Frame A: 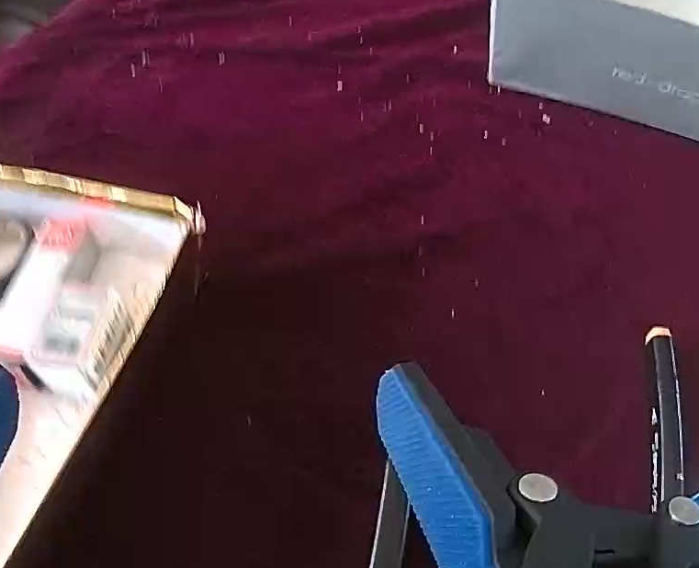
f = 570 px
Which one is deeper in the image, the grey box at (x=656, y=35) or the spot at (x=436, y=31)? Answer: spot at (x=436, y=31)
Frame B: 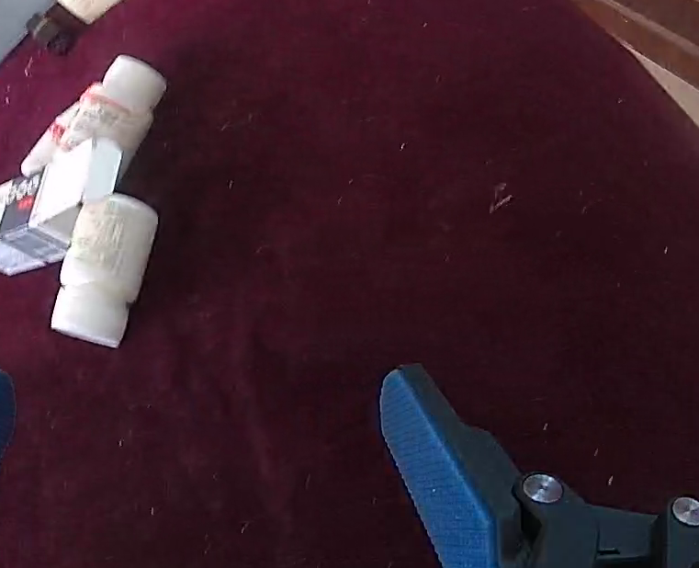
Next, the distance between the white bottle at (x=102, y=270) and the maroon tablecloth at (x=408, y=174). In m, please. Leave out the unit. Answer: 0.120
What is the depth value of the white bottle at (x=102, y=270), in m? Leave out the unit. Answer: 0.203
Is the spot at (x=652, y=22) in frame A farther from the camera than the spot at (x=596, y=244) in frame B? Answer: Yes
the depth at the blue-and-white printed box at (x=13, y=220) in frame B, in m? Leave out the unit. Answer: 0.231
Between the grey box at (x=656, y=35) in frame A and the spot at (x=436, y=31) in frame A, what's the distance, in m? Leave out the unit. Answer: 0.185
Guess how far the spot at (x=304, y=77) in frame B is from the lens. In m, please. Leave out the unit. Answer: 0.223
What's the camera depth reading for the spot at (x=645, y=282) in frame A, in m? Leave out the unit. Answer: 0.288
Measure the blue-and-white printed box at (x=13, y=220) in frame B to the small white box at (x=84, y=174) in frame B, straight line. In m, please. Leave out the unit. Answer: 0.052
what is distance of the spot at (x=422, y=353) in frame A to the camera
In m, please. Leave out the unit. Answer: 0.267
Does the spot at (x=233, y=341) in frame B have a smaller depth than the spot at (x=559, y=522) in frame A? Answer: No
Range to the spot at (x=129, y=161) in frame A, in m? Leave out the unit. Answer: 0.345
